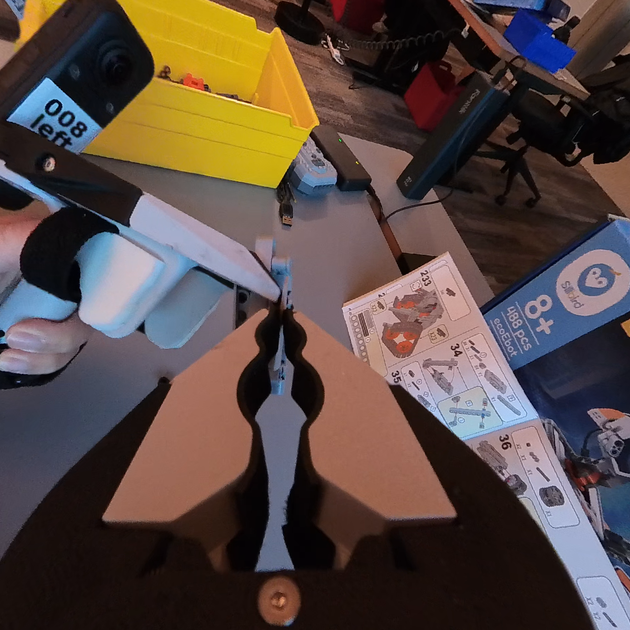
Operator: What distance separates the surface at column 261, row 50 from the camera (cm)?
Robot: 54.0
Operator: What distance separates the surface at column 603, row 587 from the camera (cm)?
Robot: 23.6
Operator: What distance separates the surface at column 204, row 42 from the camera (cm)?
Robot: 51.1
